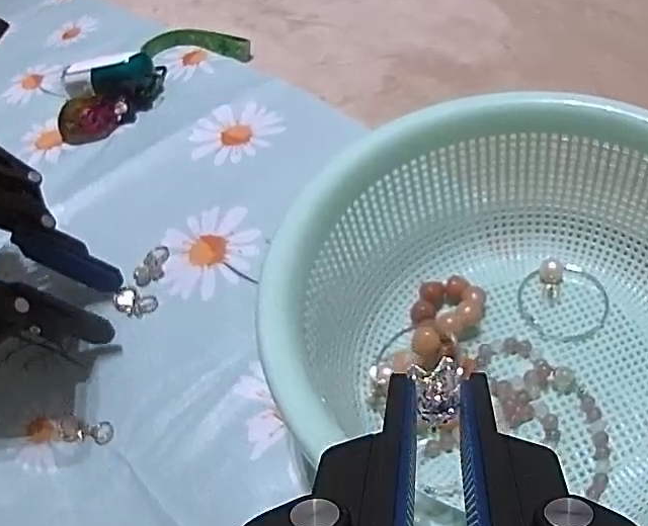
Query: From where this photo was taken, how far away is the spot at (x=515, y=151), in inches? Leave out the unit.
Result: 10.9
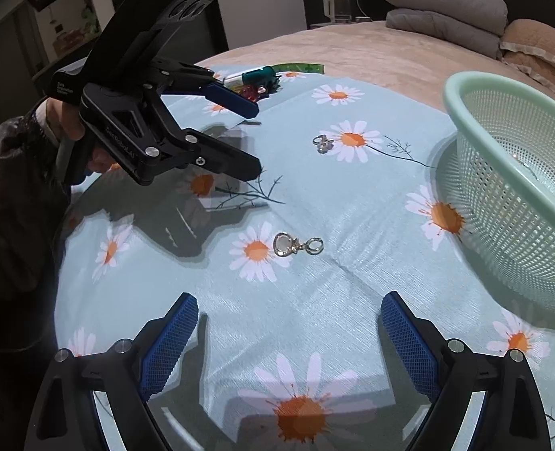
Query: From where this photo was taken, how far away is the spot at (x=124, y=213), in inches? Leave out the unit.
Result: 7.7
